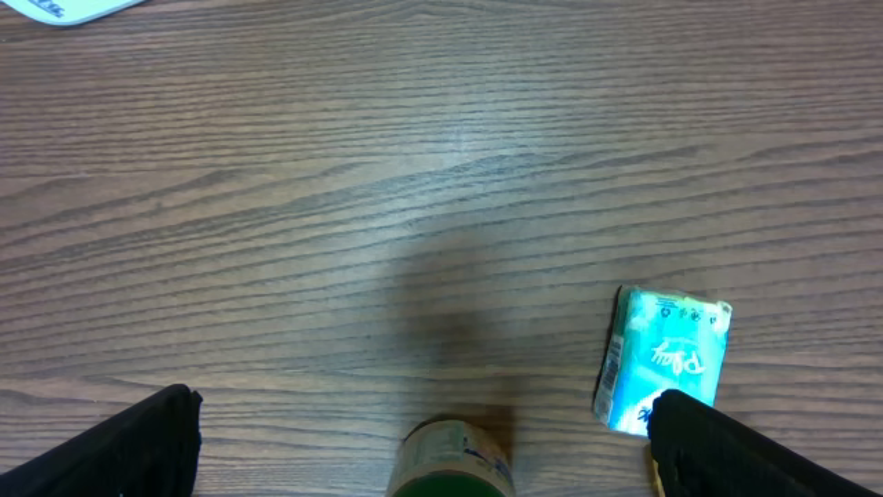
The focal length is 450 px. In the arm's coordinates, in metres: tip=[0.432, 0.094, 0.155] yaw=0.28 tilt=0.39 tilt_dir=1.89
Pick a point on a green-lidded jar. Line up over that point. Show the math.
Green-lidded jar: at (451, 463)
Going straight down, the gripper lands at: (444, 297)
Error right in the image ≈ 0.004 m
Error up in the image ≈ -0.065 m
Image right, in the arm's axes = (cos(yaw), sin(yaw)) = (cos(0.28), sin(0.28)) = (0.961, 0.276)
Image up, in the arm's axes = (-sin(yaw), cos(yaw)) = (-0.276, 0.961)
Move = error right × image right + error up × image up = 0.004 × (0.961, 0.276) + (-0.065) × (-0.276, 0.961) = (0.022, -0.061) m
New position = tip + move = (0.432, 0.094) + (0.022, -0.061) = (0.454, 0.033) m
Distance to move = √(0.022² + (-0.061)²) = 0.065 m
Lined up before the move (within 0.02 m)? 0.065 ≥ 0.02, so no
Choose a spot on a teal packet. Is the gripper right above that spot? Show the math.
Teal packet: at (667, 347)
Going straight down, the gripper lands at: (444, 297)
Error right in the image ≈ 0.112 m
Error up in the image ≈ -0.021 m
Image right, in the arm's axes = (cos(yaw), sin(yaw)) = (cos(0.28), sin(0.28)) = (0.961, 0.276)
Image up, in the arm's axes = (-sin(yaw), cos(yaw)) = (-0.276, 0.961)
Move = error right × image right + error up × image up = 0.112 × (0.961, 0.276) + (-0.021) × (-0.276, 0.961) = (0.113, 0.011) m
New position = tip + move = (0.432, 0.094) + (0.113, 0.011) = (0.545, 0.105) m
Distance to move = √(0.113² + 0.011²) = 0.114 m
Lined up (within 0.02 m)? 0.114 ≥ 0.02, so no
